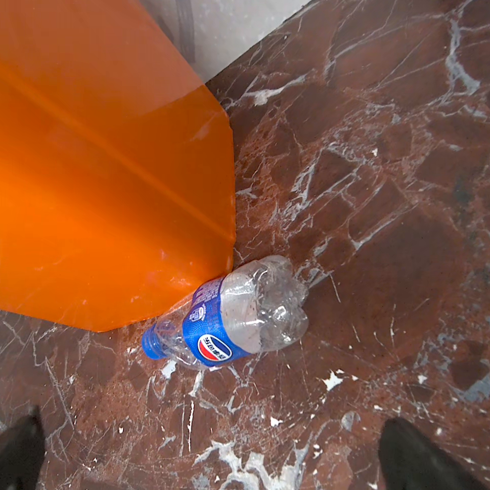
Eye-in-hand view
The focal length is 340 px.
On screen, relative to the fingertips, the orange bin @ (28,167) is higher.
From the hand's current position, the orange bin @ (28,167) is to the left.
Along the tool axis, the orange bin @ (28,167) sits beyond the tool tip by 12.3 centimeters.
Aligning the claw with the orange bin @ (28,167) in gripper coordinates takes 9.6 centimeters to the left and 3.5 centimeters up.
